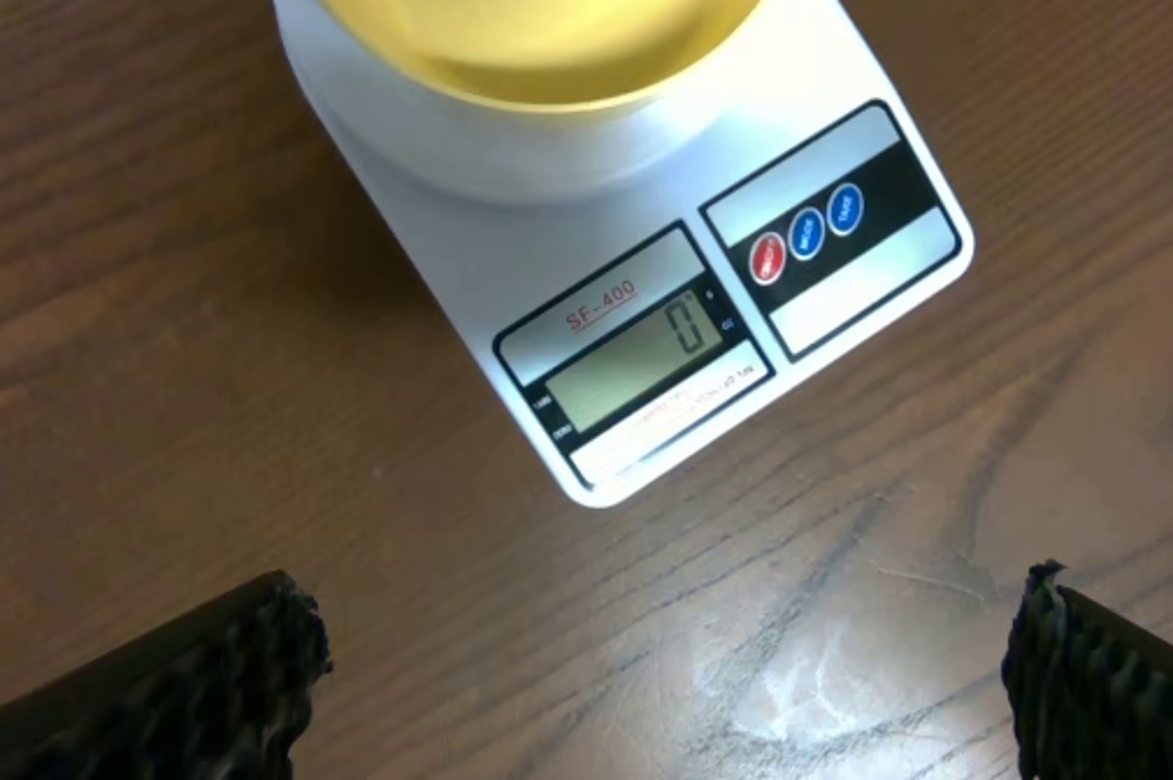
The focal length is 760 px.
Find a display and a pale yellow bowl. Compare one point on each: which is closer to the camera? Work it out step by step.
Display: at (642, 358), depth ≈ 22.6 cm
Pale yellow bowl: at (533, 26), depth ≈ 20.2 cm
Comparison: 20.2 < 22.6
Closer to the camera: pale yellow bowl
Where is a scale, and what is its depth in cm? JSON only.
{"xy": [667, 249], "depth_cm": 22.4}
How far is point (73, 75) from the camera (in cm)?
23.4
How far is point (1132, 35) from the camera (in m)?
0.262
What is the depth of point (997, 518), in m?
0.253
